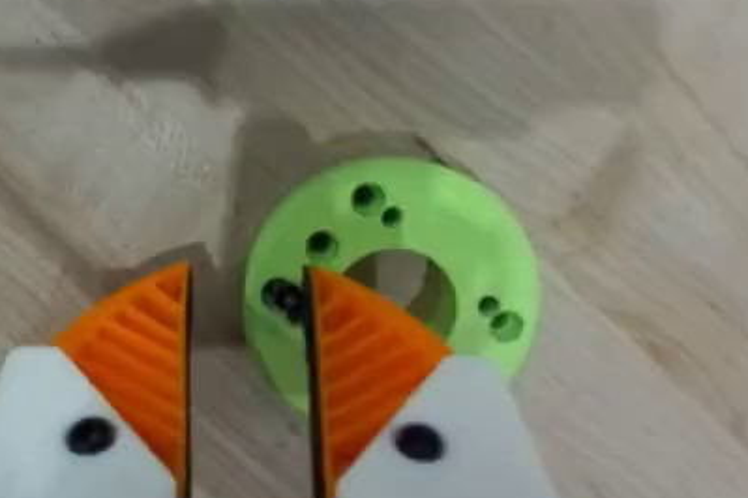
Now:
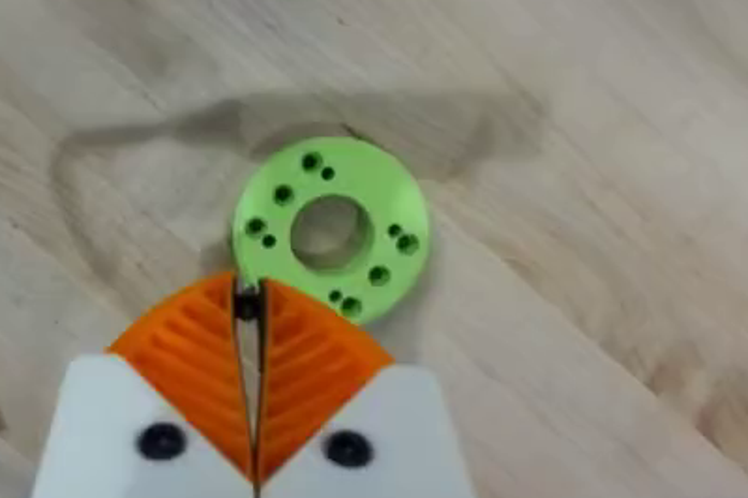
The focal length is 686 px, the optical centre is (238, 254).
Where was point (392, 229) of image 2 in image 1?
[485, 303]
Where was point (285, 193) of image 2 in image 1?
[325, 243]
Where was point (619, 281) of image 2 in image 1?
out of view
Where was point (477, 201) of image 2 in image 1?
[606, 255]
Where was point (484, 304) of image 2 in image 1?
[602, 399]
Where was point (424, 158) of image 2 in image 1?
[534, 190]
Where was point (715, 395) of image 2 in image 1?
out of view
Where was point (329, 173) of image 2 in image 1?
[393, 216]
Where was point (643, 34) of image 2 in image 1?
out of view
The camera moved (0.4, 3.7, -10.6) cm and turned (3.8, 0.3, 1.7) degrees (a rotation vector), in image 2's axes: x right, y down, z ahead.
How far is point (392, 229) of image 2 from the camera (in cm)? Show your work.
Same point in image 1: (485, 303)
Lens distortion: small
With the camera's turn undone = (485, 303) rotated by (-3.8, -0.3, -1.7) degrees = (485, 342)
Disparity in y = 342 - 229 = 113 px
Pixels from centre = 342 - 254 = 88 px
Depth = (focal length * move down - pixels from centre * move ahead) / disparity = (686 * 3.7 - 88 * (-10.6)) / 113 = (2538.2 - (-932.8)) / 113 = 3471 / 113 = 30.7 cm
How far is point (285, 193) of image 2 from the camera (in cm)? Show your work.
Same point in image 1: (325, 243)
Lens distortion: small
With the camera's turn undone = (325, 243) rotated by (-3.8, -0.3, -1.7) degrees = (322, 286)
Disparity in y = 286 - 193 = 93 px
Pixels from centre = 286 - 254 = 32 px
Depth = (focal length * move down - pixels from centre * move ahead) / disparity = (686 * 3.7 - 32 * (-10.6)) / 93 = (2538.2 - (-339.2)) / 93 = 2877.4 / 93 = 30.9 cm
